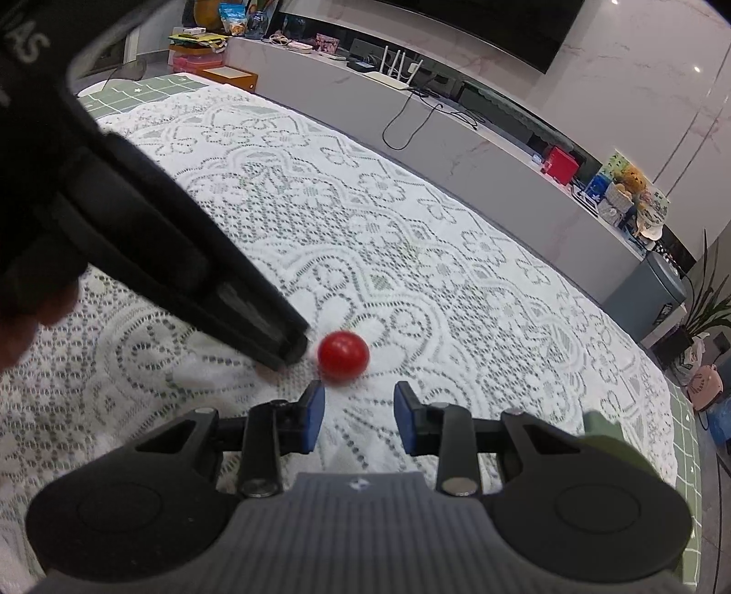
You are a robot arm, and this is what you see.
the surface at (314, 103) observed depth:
1.443 m
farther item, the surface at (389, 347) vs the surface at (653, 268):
the surface at (653, 268)
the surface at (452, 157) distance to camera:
1.309 m
